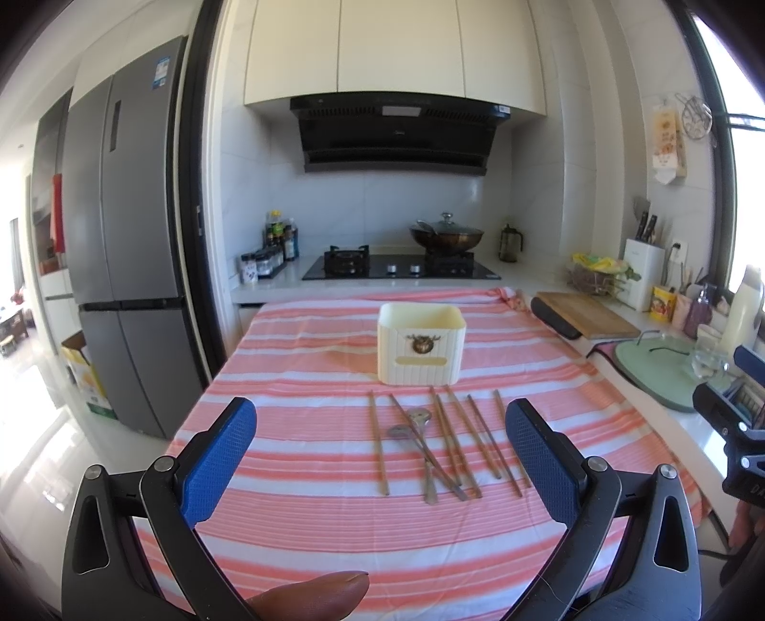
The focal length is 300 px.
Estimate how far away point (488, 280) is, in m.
1.038
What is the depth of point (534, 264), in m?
1.213
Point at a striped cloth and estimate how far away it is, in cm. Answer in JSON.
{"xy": [304, 509], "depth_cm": 30.1}
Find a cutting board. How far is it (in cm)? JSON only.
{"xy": [583, 311], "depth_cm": 70.3}
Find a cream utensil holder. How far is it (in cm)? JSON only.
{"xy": [420, 339], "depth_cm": 51.3}
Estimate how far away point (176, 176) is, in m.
0.710
